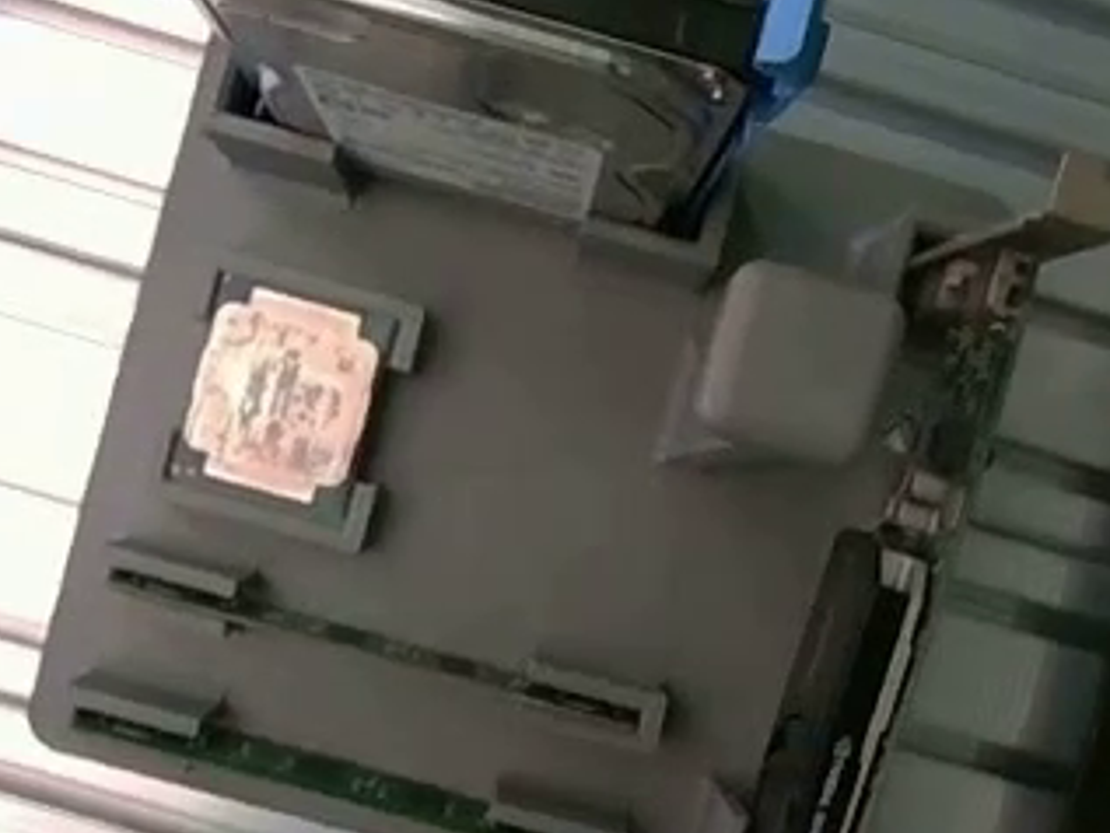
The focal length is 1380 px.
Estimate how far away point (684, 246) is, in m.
0.327
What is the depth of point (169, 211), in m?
0.361
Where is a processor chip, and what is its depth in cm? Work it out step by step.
Pixel: (285, 376)
Endpoints: (256, 488), (307, 302)
Span in pixels = √((307 − 256)² + (488 − 302)²) = 193 px
Real span ≈ 4.9 cm
Depth = focal length × real span ÷ span in pixels = 1380 × 4.9 ÷ 193 = 35.0 cm
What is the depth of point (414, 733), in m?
0.362
